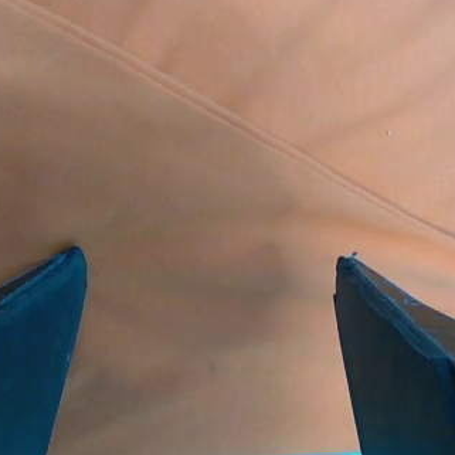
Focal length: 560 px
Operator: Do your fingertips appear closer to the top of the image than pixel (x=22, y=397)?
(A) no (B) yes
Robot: B
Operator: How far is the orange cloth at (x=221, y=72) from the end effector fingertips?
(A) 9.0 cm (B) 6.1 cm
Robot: B
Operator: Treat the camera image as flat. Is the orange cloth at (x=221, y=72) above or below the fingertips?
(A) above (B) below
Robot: A
